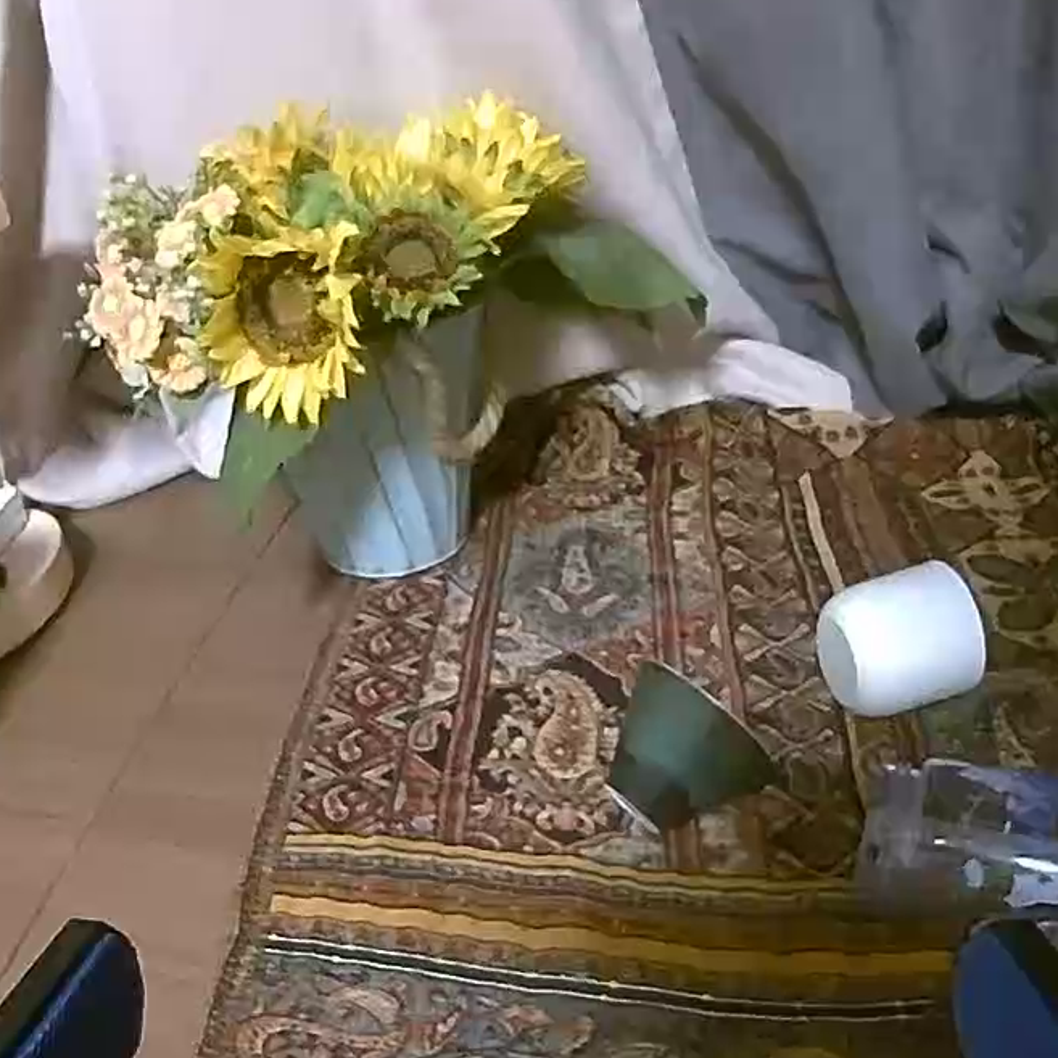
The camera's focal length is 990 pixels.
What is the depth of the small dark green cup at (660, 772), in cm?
41.3
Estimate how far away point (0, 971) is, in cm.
38.2
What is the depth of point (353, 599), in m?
0.583
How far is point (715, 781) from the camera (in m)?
0.399
